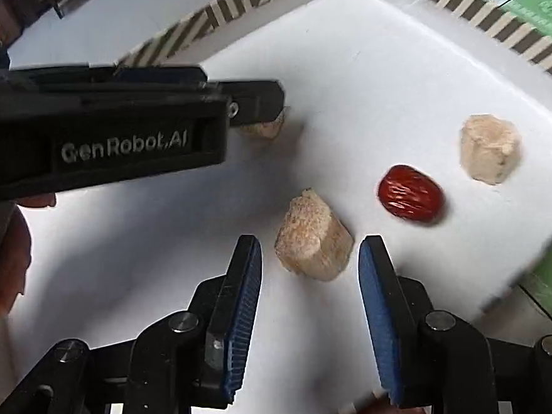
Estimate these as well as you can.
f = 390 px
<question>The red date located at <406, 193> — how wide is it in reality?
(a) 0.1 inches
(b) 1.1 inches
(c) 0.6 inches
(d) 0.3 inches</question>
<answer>b</answer>
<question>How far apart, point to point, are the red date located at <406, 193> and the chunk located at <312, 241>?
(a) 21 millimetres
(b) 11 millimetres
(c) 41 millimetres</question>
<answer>c</answer>
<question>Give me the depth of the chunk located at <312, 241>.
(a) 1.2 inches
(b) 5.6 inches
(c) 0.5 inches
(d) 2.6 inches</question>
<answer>b</answer>
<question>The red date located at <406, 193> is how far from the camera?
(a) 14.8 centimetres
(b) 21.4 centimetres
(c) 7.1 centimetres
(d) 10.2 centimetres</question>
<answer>a</answer>
